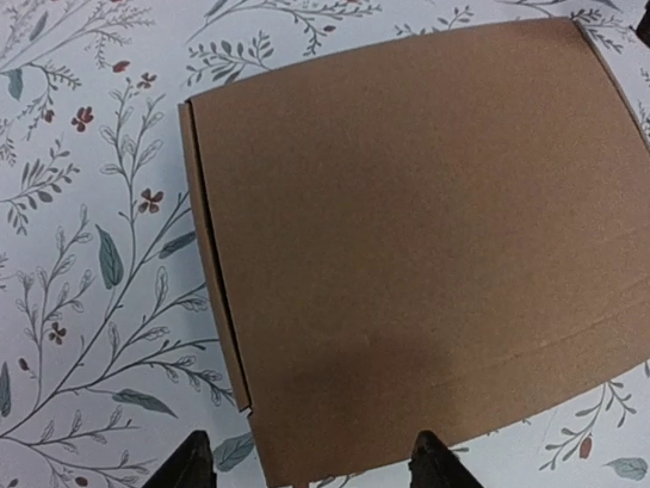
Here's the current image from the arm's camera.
1. Depth reading at the spot at 425,372? [inches] Return JSON.
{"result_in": 5.1}
2. How far is the spot at 249,333 away from the spot at 134,248? [inches] Return JSON.
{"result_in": 3.4}
3. Distance of the spot at 249,333 from the lens? [inches] Return JSON.
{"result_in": 5.4}
4. What's the depth to the spot at 113,16? [inches] Return JSON.
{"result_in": 8.7}
5. Can you measure the spot at 425,372 to the spot at 113,16? [inches] Return JSON.
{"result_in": 11.1}
6. Distance of the spot at 134,248 from the lens? [inches] Return JSON.
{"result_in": 7.2}
7. By how much does the camera's distance to the spot at 84,341 exceed its distance to the spot at 234,383? [inches] Return JSON.
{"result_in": 1.6}
